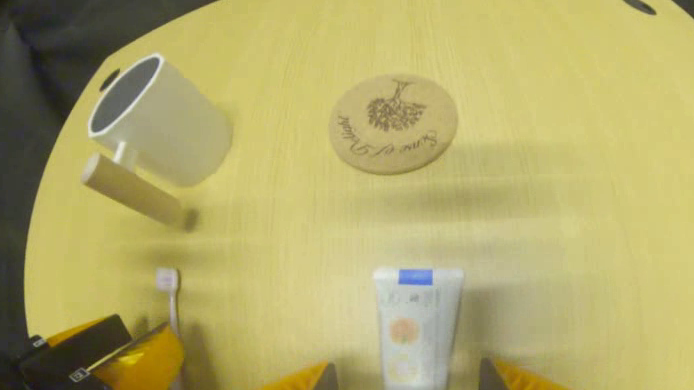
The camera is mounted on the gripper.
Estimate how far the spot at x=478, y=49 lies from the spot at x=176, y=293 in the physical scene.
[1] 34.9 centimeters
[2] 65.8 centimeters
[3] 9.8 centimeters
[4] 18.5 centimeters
1
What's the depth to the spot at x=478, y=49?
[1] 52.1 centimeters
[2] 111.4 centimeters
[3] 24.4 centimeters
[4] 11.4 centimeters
3
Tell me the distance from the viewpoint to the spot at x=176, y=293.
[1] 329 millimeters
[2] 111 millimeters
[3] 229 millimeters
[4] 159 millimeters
3
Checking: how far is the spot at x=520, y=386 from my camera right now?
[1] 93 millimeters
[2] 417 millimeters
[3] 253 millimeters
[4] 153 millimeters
1
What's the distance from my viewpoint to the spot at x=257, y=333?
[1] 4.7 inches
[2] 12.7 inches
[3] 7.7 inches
3
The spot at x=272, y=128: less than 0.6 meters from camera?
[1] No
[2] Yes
2
